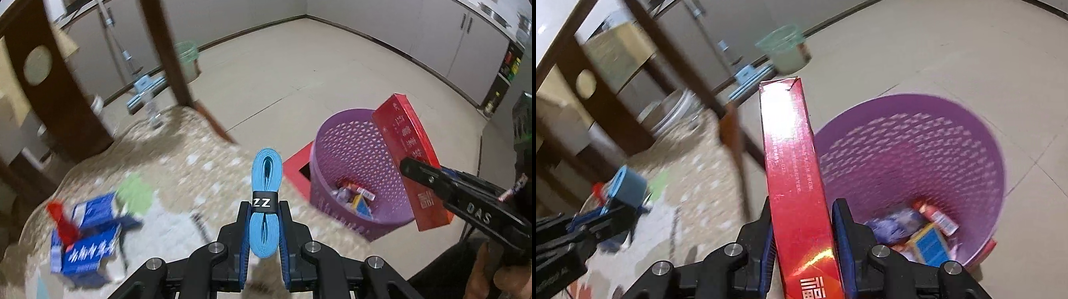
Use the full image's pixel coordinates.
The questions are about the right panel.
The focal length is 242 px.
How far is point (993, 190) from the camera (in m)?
0.169
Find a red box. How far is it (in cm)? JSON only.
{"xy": [804, 204], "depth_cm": 9.5}
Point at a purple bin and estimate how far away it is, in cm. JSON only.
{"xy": [985, 153], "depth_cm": 19.0}
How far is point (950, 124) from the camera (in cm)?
23.6
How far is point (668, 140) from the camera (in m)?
0.413
